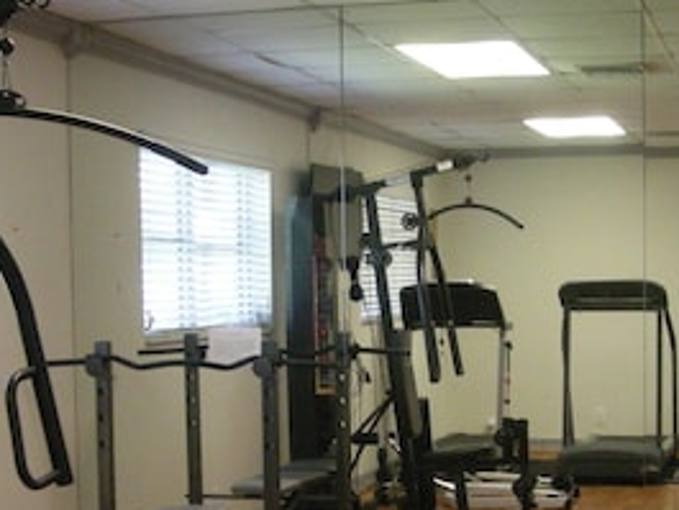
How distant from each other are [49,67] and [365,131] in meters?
1.34

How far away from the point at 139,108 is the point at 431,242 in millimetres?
1312

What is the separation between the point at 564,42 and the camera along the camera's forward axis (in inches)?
224

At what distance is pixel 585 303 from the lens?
18.5ft

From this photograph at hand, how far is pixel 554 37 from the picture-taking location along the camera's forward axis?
5.65 m

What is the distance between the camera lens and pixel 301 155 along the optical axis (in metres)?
6.21

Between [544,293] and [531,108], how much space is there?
50.0 inches

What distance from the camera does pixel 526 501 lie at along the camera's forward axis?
612cm

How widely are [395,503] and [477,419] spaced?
570 millimetres

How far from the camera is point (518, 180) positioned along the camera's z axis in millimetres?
5948

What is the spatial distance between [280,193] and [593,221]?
1.36 m

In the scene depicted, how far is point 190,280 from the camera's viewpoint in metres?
6.22

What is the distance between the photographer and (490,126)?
255 inches

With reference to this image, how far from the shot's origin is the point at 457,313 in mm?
5868

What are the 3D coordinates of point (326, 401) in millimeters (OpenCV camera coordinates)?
(-52, 593, 5865)

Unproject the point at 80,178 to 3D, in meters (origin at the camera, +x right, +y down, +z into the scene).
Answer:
(-1.02, -0.30, 5.82)

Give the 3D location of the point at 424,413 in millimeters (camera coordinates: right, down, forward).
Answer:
(358, 672, 6099)

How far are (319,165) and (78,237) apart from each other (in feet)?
3.45
